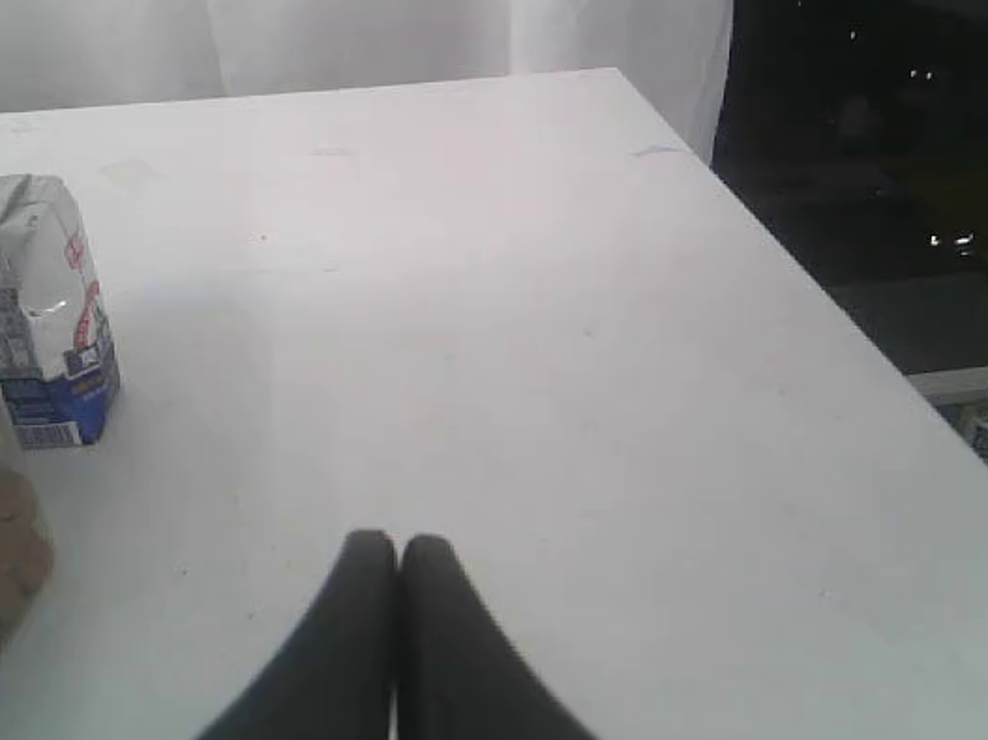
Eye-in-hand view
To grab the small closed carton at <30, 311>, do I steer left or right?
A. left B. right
A.
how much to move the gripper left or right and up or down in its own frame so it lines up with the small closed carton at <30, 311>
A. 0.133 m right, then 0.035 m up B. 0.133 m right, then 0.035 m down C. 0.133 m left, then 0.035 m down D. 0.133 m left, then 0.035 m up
C.
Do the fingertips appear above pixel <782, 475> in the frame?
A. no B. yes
A.
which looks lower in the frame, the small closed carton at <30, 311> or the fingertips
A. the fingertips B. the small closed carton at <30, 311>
A.
